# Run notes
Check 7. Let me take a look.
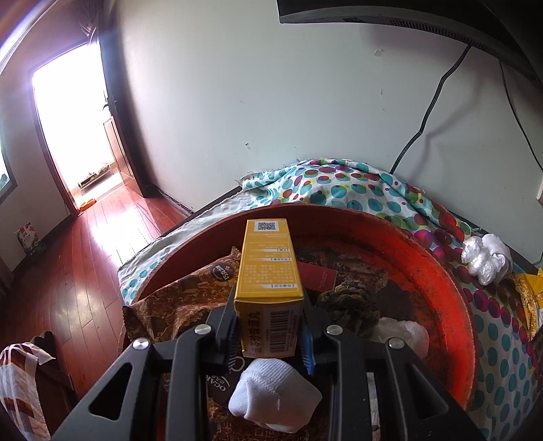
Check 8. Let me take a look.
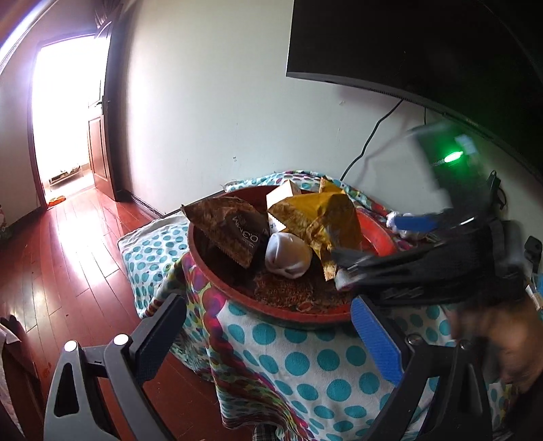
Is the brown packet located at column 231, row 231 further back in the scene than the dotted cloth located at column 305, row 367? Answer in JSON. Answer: {"result": true}
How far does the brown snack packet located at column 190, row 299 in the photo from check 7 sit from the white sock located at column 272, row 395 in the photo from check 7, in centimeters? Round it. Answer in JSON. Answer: {"result_cm": 10}
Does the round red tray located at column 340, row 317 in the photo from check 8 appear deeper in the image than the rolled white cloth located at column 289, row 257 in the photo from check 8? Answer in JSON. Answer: {"result": false}
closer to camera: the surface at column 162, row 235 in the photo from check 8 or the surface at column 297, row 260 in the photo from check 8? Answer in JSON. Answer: {"result": "surface at column 297, row 260 in the photo from check 8"}
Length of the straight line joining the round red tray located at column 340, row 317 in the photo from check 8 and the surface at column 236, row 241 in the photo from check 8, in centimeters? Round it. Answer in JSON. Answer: {"result_cm": 15}
